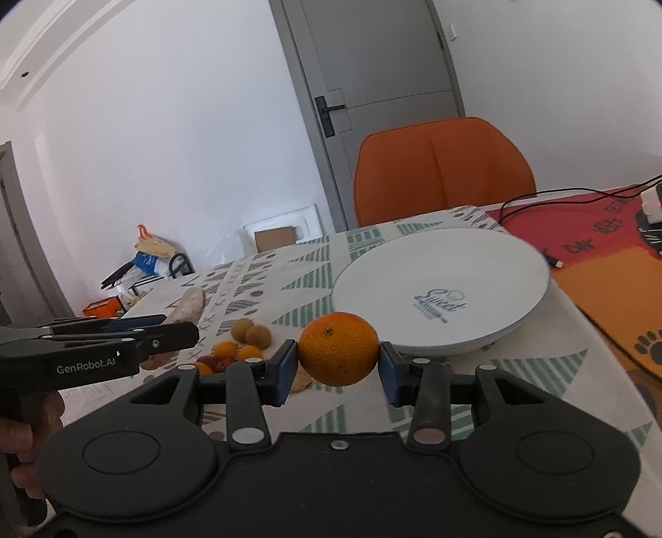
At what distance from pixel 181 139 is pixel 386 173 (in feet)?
4.79

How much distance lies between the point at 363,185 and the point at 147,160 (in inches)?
64.38

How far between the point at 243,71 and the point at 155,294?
4.728 feet

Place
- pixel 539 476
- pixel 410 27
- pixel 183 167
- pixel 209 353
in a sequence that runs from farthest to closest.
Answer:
pixel 183 167, pixel 410 27, pixel 209 353, pixel 539 476

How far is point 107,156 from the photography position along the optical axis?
5.115 feet

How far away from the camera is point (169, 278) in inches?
65.97

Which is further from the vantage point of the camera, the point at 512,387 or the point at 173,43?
the point at 173,43

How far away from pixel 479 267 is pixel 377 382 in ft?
0.55

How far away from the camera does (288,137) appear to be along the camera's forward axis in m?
1.57

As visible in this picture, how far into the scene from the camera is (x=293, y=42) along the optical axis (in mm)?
1314

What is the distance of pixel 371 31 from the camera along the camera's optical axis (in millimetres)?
1284

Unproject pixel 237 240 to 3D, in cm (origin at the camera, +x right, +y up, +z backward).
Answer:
(-57.2, 18.2, -165.6)

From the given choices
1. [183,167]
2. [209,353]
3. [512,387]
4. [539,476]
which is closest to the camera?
[539,476]

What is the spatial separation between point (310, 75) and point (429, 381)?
5.650ft

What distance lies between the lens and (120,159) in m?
1.58

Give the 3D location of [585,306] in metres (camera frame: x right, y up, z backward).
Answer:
(0.232, -0.032, -0.221)

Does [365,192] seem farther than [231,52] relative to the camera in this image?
No

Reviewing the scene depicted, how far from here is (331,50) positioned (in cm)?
134.1

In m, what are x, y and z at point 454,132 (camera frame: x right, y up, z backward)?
(0.305, 0.372, -0.718)

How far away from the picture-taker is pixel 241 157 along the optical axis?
1.62 meters

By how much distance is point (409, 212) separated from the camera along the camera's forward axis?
0.73 metres

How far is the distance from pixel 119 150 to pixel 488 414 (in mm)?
2282

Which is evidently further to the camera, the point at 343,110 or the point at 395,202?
the point at 343,110
